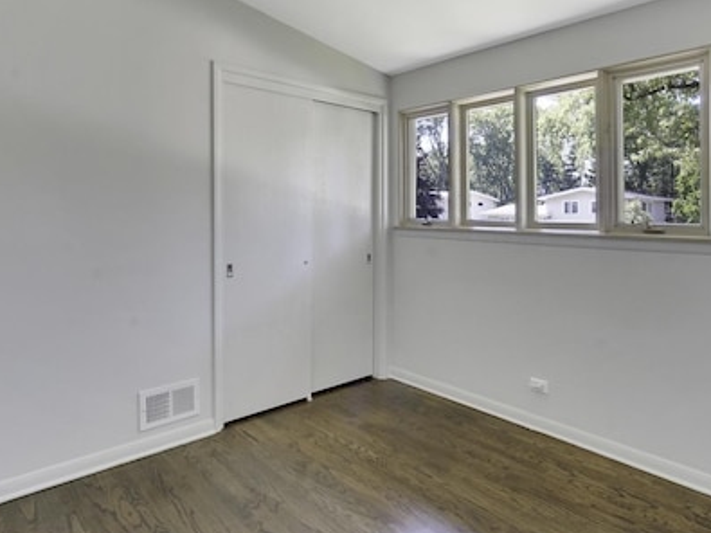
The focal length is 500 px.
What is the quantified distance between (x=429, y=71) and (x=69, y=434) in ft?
10.1

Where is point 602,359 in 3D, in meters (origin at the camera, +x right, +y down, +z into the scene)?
(1.35, 0.50, 2.65)

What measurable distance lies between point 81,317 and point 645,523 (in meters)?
2.79

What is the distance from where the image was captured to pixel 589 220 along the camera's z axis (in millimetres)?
2743

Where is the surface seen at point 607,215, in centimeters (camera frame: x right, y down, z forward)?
(139, -28, 260)

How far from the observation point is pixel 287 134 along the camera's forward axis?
339cm

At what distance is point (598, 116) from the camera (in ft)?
8.48

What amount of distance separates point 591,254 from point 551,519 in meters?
1.33

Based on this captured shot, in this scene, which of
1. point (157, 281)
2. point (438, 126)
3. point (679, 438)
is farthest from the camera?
point (438, 126)

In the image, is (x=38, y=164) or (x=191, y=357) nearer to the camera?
(x=38, y=164)

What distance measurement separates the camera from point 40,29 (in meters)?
2.52

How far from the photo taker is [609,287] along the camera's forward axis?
2.59 meters

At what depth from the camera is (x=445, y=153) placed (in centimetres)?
365

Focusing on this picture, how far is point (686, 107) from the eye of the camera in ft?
7.44

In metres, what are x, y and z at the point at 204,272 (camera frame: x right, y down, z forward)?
(-0.87, 0.02, 3.13)

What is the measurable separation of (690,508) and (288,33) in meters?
3.46

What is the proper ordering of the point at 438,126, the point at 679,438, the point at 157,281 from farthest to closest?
1. the point at 438,126
2. the point at 157,281
3. the point at 679,438

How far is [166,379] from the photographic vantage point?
9.98 feet

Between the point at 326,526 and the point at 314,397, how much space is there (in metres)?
1.53

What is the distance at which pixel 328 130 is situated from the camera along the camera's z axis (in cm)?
364

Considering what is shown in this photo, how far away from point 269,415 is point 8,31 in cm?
251

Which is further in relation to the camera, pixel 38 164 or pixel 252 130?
pixel 252 130
